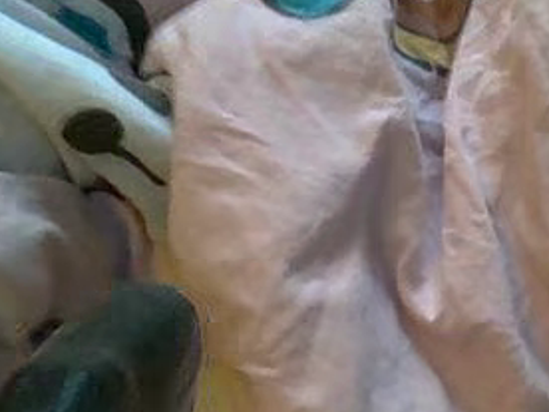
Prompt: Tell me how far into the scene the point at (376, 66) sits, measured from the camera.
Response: 27.0 centimetres.

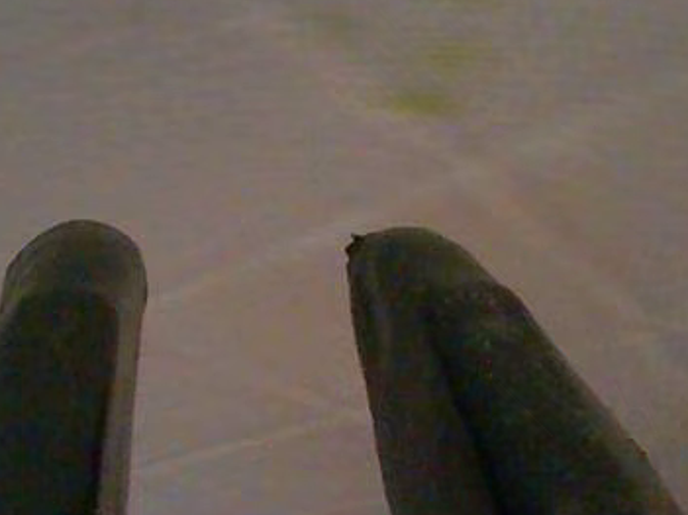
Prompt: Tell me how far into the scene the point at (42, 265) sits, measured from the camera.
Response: 8.1 centimetres.

